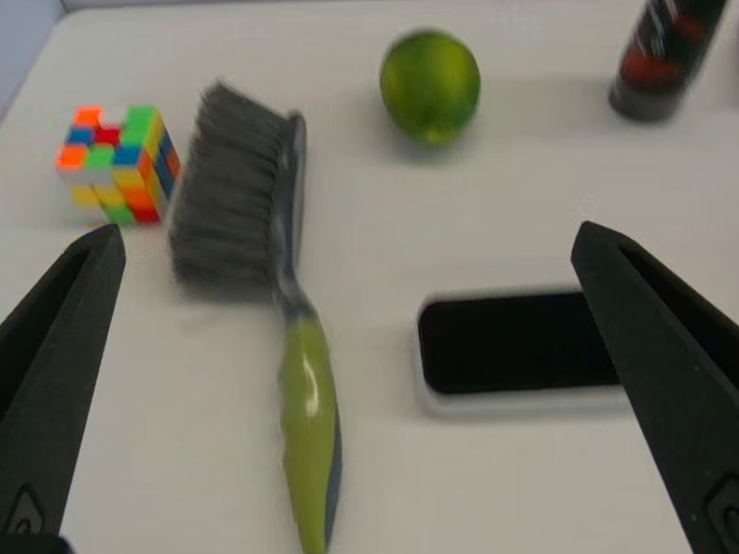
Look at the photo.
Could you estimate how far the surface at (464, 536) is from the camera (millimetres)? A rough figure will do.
about 289mm

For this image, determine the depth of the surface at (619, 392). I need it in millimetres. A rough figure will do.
about 305mm

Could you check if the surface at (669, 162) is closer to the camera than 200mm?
no

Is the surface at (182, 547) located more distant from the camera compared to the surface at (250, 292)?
no

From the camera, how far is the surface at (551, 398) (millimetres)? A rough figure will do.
about 304mm

